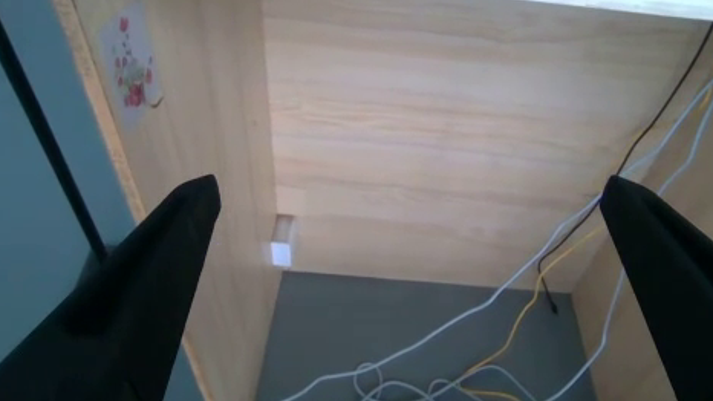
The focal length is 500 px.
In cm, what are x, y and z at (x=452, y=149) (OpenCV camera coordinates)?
(19.6, -10.2, 102.5)

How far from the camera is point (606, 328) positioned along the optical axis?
113.4 centimetres

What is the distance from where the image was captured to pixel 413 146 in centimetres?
102.3

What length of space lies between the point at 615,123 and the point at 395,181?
0.449 meters

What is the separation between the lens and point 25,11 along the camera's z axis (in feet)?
4.660

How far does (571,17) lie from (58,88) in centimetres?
126.9

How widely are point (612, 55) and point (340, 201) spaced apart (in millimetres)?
609

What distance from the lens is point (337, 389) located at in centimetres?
113.9

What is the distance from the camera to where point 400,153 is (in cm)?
103.7

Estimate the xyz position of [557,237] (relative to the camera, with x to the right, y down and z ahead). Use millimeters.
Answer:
(479, 91, 1181)

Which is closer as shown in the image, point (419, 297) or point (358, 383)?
point (358, 383)

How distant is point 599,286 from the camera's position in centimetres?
118.5

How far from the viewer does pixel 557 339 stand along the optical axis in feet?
4.066

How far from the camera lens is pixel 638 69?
34.60 inches

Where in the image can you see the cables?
(502, 384)

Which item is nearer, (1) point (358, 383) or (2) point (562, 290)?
(1) point (358, 383)

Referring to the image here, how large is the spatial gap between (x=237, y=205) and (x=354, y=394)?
58.2 cm
